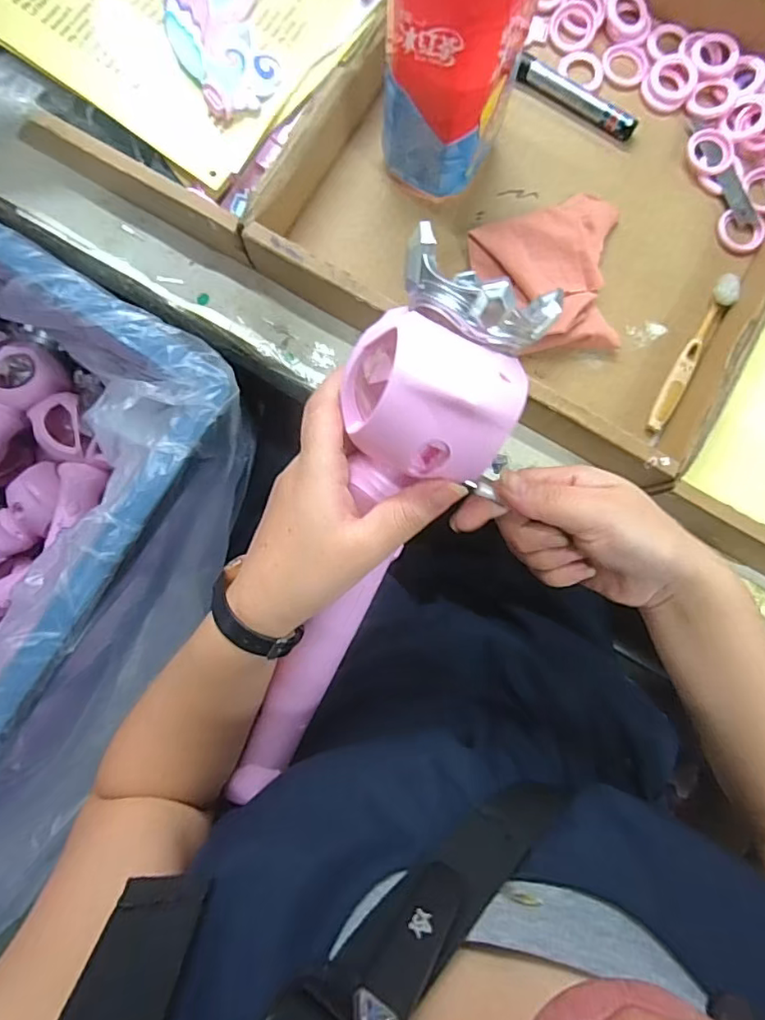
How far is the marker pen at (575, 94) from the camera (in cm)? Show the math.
Edges: (518, 65), (633, 134)
Physical size parallel to the image plane: about 10.8 cm
Size in pixels = sqrt((633 - 518)^2 + (134 - 65)^2) = 134 px
Focal length: about 550 px
Distance from the camera = focal length * physical size / size in pixels = 550 * 10.8 / 134 = 44.3 cm
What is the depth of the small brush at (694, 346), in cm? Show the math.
Edges: (736, 274), (651, 434)
Physical size parallel to the image plane: about 14.1 cm
Size in pixels = sqrt((736 - 651)^2 + (434 - 274)^2) = 181 px
Distance from the camera = focal length * physical size / size in pixels = 550 * 14.1 / 181 = 42.8 cm
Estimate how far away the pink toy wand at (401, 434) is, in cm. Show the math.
Edges: (499, 277), (235, 806)
Physical size parallel to the image plane: about 32.0 cm
Size in pixels = sqrt((499 - 235)^2 + (806 - 277)^2) = 591 px
Distance from the camera = focal length * physical size / size in pixels = 550 * 32.0 / 591 = 29.8 cm
